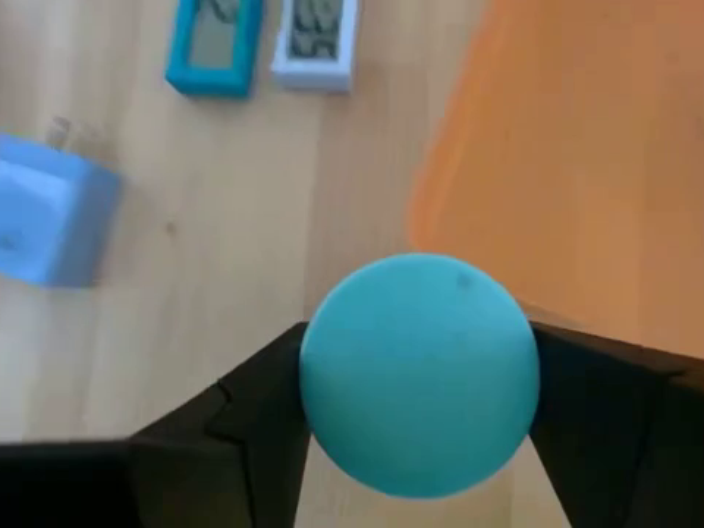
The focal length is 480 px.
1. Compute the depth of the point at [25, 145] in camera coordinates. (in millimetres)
203mm.
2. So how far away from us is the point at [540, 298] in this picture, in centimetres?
19.8cm.
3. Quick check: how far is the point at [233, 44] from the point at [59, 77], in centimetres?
9.2cm.
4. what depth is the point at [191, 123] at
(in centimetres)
22.3cm.
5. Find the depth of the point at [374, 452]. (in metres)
0.083m.
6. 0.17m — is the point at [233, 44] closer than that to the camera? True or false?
False.
